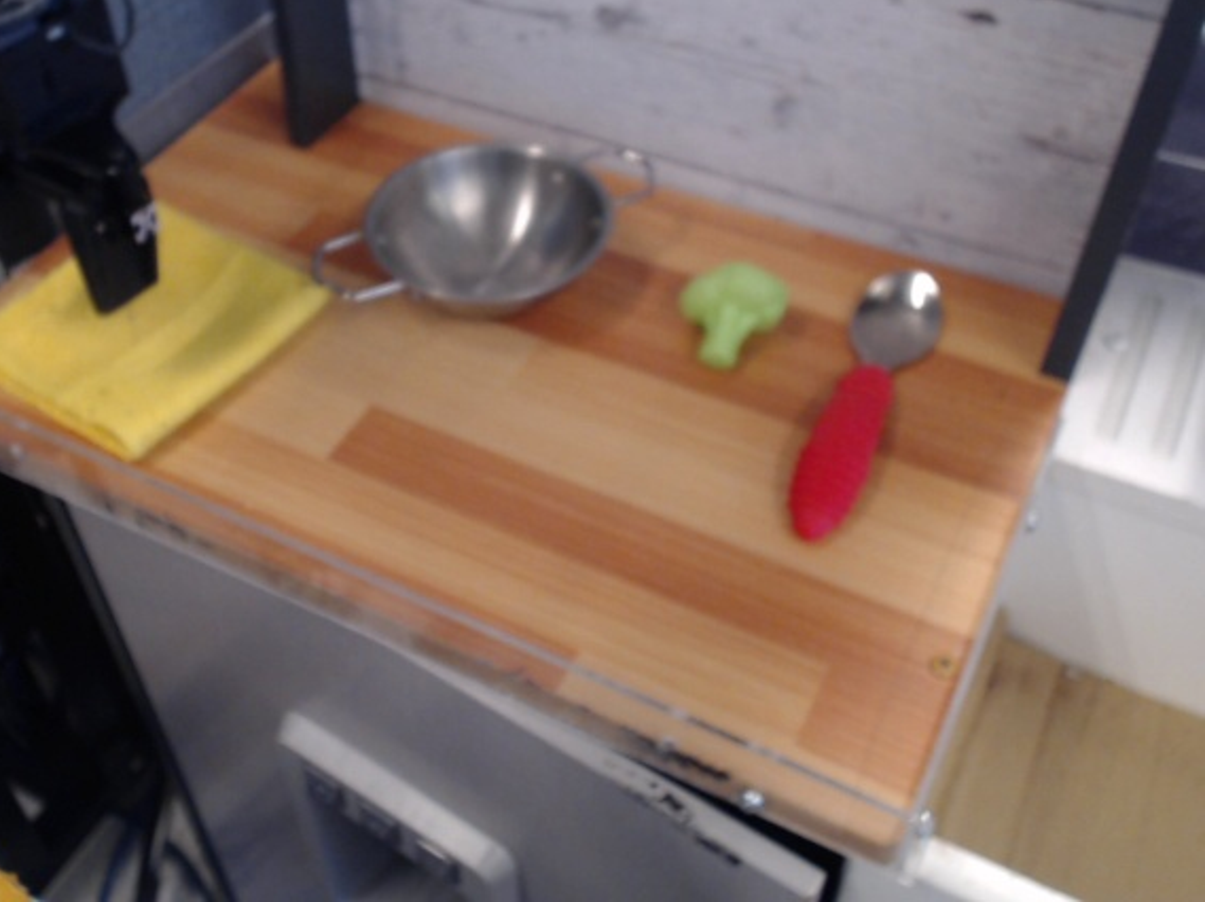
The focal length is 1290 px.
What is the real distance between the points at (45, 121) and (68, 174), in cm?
2.1
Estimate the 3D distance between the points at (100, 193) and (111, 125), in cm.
2.4
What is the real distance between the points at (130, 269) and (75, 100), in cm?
6.1
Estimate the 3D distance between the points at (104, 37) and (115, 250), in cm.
7.2
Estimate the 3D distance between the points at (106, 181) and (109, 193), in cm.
0.4
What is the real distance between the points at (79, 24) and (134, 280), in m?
0.090
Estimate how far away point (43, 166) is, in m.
0.448
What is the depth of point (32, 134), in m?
0.426
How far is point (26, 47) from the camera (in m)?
0.412
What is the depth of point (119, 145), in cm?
42.2
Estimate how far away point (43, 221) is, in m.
0.495
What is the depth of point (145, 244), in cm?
46.0
